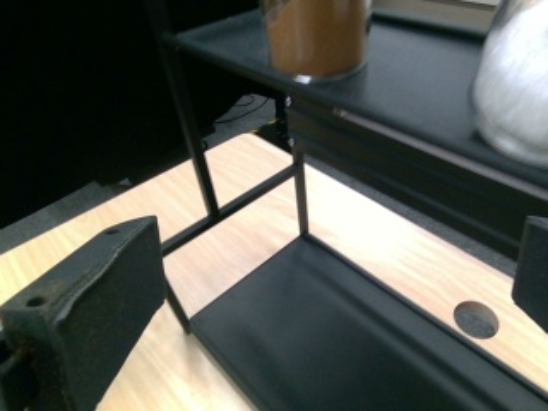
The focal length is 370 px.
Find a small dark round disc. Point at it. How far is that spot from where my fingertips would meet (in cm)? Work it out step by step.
Where the fingertips would meet: at (333, 227), depth ≈ 11.2 cm
Small dark round disc: at (476, 317), depth ≈ 42.2 cm
Forward = object depth - fingertip depth = 42.2 - 11.2 = 31.0 cm
Right of the fingertips ≈ 18.8 cm
Down from the fingertips ≈ 12.2 cm
Total distance = √(forward² + right² + down²) = √(31.0² + 18.8² + 12.2²) = 38.3 cm
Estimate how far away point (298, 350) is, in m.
0.382
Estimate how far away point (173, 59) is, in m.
0.260
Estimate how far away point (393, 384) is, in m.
0.352
